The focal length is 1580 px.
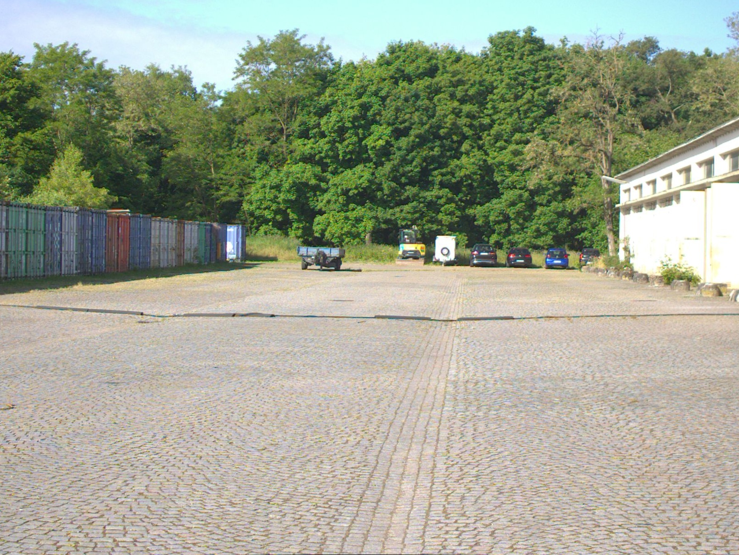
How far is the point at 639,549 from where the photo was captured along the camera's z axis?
26.2 ft

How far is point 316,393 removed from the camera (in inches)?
622

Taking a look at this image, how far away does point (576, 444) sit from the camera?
1209cm

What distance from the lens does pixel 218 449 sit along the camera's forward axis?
11378 mm

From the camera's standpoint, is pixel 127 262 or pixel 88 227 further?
pixel 127 262

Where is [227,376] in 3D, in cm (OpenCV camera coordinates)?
(-156, 107, 1730)

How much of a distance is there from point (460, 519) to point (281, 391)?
7.05 meters

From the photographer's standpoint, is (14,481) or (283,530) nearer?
(283,530)

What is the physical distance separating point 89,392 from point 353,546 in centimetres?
744

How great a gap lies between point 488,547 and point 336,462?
3.06 m

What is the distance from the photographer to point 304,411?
1409 centimetres

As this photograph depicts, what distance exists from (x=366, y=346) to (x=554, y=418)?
10421 millimetres

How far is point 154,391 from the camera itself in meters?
15.3

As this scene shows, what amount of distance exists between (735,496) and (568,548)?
199 cm

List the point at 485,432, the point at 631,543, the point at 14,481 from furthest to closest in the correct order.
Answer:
the point at 485,432 → the point at 14,481 → the point at 631,543

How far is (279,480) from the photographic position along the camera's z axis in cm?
1010

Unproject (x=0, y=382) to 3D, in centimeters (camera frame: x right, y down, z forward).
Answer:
(-377, 106, 1615)

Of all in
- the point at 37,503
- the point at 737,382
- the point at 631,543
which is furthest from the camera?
the point at 737,382

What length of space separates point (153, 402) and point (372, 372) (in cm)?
496

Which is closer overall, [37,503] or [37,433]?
[37,503]

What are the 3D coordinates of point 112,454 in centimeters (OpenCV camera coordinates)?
(-174, 119, 1071)

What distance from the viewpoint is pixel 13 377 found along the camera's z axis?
55.3 ft

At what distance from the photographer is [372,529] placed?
8.57 m
